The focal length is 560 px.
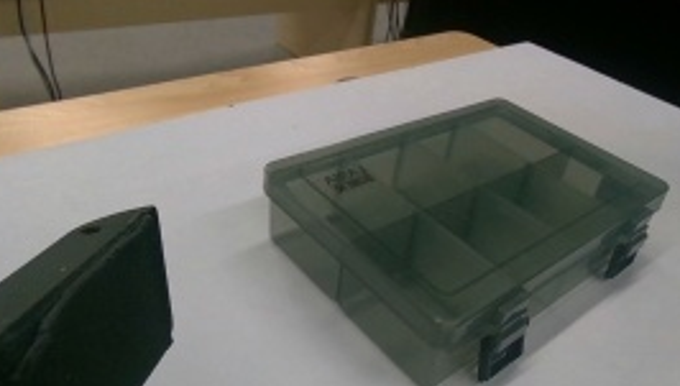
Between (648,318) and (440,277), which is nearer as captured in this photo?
(440,277)

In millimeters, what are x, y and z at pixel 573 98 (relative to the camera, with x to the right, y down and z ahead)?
(225, -91, 520)

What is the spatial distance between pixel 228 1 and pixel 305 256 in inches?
57.23

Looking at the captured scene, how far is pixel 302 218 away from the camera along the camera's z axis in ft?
0.872

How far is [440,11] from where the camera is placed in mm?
1469

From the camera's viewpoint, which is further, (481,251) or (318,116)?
(318,116)

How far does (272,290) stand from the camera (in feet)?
0.905

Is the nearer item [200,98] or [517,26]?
[200,98]

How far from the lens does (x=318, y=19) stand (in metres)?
2.063

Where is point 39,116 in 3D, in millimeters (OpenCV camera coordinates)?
(-225, -57, 435)

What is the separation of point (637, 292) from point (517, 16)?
1.067 meters

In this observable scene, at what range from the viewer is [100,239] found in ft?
0.269

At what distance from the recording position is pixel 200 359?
0.785 ft

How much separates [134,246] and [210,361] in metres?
0.169

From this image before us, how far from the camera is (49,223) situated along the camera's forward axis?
0.303 meters

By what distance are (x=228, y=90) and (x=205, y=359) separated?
316mm

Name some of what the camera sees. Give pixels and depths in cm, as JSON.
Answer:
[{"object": "box", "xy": [463, 226], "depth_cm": 26.5}]

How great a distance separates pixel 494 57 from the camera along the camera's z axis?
0.589 meters
